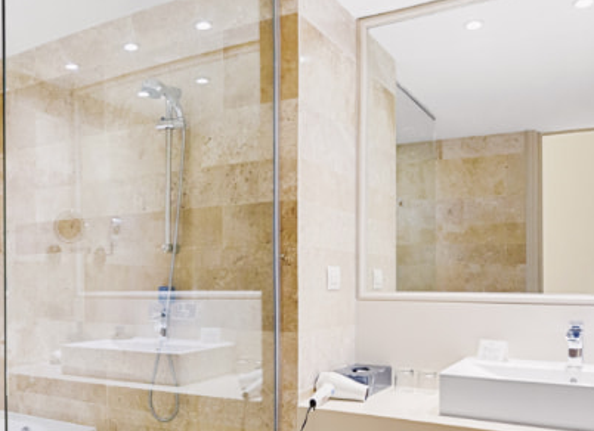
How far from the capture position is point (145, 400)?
5.33 feet

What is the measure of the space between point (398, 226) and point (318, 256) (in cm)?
50

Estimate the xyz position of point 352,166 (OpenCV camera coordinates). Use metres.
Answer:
(0.22, -0.19, 2.78)

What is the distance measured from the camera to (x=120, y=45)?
1.62 m

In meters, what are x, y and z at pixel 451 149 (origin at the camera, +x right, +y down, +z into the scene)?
(0.61, -0.25, 2.71)

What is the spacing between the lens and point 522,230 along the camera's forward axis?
2.57 m

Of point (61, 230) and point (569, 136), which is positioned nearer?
point (61, 230)

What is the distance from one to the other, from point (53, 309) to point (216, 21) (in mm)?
1194

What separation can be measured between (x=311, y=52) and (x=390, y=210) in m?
0.76

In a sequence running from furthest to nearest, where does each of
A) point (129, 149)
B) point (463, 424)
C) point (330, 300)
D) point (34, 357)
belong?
point (330, 300)
point (463, 424)
point (129, 149)
point (34, 357)

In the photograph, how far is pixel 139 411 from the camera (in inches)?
62.8

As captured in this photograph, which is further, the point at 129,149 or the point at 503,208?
the point at 503,208

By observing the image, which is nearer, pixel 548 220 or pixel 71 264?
pixel 71 264

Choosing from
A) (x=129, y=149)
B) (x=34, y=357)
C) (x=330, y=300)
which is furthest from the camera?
(x=330, y=300)

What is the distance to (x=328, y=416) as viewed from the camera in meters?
2.11

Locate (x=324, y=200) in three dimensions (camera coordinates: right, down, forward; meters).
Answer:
(0.09, -0.05, 2.48)

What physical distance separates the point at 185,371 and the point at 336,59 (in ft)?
4.82

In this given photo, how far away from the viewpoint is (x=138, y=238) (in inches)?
64.3

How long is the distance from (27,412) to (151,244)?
2.00 feet

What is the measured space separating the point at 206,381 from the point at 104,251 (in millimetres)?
635

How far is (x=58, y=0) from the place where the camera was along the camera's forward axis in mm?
1405

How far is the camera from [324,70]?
8.35 feet

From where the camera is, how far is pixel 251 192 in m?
2.20
